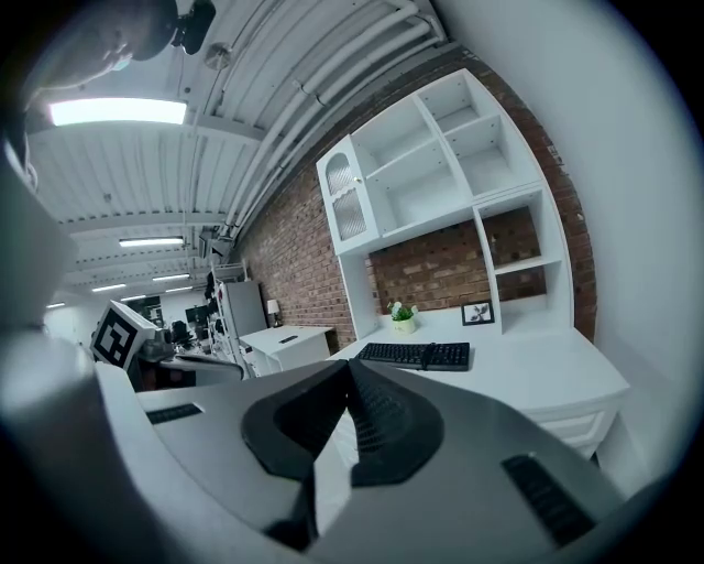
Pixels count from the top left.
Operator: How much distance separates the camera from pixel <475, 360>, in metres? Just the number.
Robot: 0.42
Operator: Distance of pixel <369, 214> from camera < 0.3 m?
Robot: No
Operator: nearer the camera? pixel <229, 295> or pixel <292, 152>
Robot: pixel <292, 152>
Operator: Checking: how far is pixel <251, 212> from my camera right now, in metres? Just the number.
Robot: 2.17
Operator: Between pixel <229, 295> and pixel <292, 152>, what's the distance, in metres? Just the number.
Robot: 2.09
